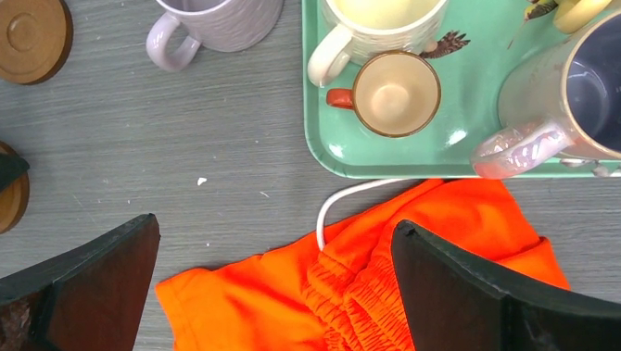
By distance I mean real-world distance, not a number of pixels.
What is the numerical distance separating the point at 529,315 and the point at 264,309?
323 millimetres

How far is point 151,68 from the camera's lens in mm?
390

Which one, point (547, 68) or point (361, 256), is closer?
point (547, 68)

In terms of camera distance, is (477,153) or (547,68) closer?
(547,68)

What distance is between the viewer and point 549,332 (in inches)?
2.63

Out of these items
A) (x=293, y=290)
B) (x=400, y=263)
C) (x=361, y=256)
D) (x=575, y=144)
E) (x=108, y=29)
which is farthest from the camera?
(x=108, y=29)

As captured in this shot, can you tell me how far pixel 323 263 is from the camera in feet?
1.111

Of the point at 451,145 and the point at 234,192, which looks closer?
the point at 451,145

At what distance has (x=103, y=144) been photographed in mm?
400

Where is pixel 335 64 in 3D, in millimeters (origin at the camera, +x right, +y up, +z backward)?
(19, 85, -310)

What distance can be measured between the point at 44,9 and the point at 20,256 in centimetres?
26.7

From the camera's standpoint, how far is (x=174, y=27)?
312 millimetres

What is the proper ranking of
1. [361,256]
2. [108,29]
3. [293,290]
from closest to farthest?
[361,256] < [293,290] < [108,29]

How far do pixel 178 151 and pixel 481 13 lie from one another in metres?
0.300

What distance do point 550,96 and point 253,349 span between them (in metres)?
0.306

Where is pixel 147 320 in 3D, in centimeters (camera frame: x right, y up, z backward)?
(-16.9, -15.1, -40.1)

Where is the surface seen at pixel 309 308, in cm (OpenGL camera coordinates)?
(-0.2, -12.2, -36.5)

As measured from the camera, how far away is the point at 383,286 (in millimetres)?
314

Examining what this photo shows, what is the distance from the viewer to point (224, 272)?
37.6cm

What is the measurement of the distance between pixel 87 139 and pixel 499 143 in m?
0.383

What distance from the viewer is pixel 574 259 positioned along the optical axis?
1.151 feet

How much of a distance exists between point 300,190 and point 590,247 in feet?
0.816

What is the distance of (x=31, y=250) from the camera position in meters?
0.416
